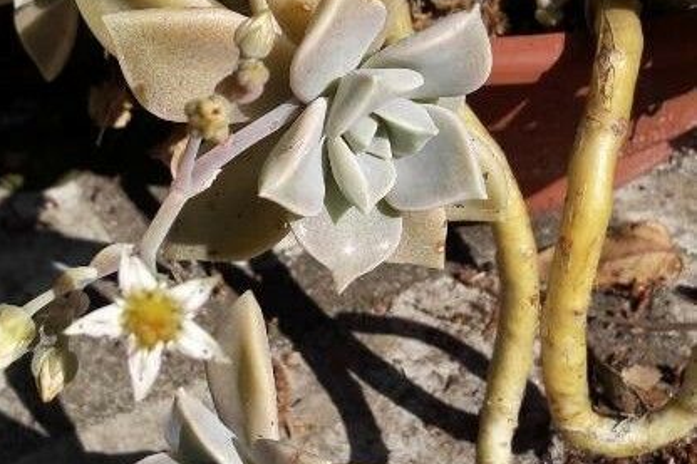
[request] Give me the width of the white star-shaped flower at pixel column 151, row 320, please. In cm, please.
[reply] 1.9
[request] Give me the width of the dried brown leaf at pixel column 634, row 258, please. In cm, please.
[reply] 1.4
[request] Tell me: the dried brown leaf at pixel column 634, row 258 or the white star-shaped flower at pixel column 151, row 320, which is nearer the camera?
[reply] white star-shaped flower
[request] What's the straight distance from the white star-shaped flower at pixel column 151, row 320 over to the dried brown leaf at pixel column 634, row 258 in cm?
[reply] 15.4
